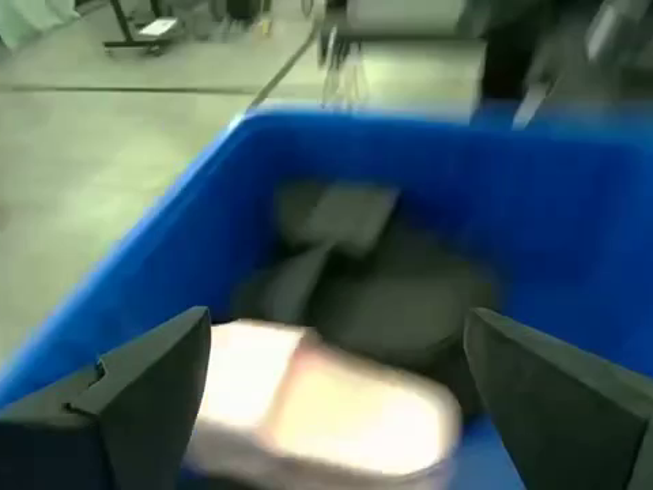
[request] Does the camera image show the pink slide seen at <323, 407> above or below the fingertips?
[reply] below
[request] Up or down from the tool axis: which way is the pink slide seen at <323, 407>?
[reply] down
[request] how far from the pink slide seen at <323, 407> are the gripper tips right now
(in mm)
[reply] 291 mm
